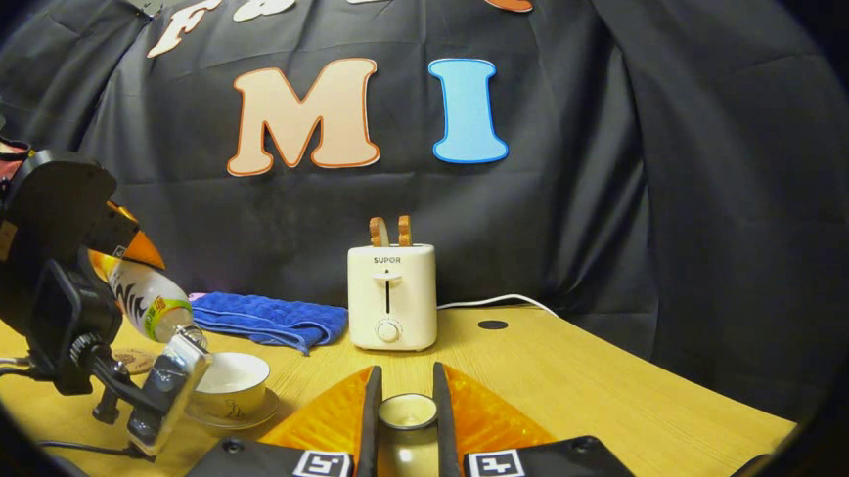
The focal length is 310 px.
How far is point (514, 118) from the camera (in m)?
0.70
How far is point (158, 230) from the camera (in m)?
0.75
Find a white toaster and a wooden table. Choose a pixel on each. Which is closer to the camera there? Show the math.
White toaster: at (391, 296), depth ≈ 45.7 cm
Wooden table: at (616, 401), depth ≈ 23.5 cm
Compare the depths: 23.5 < 45.7
Closer to the camera: wooden table
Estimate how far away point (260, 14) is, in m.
0.70
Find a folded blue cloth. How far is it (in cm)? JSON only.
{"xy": [268, 319], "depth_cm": 52.4}
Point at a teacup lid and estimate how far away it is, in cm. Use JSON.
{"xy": [407, 411], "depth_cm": 11.2}
